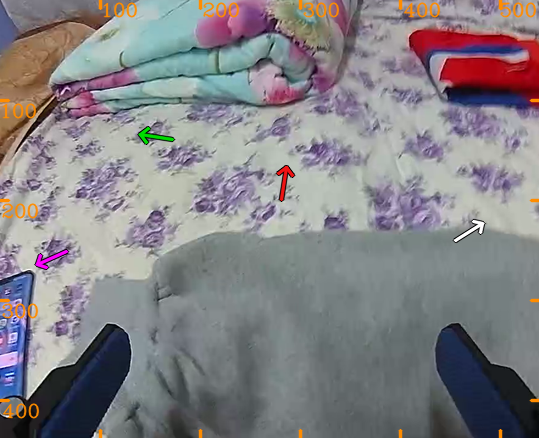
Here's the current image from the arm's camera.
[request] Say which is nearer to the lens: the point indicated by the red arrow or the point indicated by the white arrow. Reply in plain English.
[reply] Of the point indicated by the white arrow and the point indicated by the red arrow, the one nearer the lens is the point indicated by the white arrow.
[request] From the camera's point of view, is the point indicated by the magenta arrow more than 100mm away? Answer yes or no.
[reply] Yes.
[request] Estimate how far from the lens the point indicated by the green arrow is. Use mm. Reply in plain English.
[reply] The distance from the camera to the point indicated by the green arrow comes out to 430mm.
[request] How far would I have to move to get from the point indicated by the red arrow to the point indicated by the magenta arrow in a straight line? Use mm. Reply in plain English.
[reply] The real-world distance between the point indicated by the red arrow and the point indicated by the magenta arrow is approximately 255mm.
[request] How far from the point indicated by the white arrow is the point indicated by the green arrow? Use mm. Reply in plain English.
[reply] The point indicated by the green arrow and the point indicated by the white arrow sit about 380mm from each other.
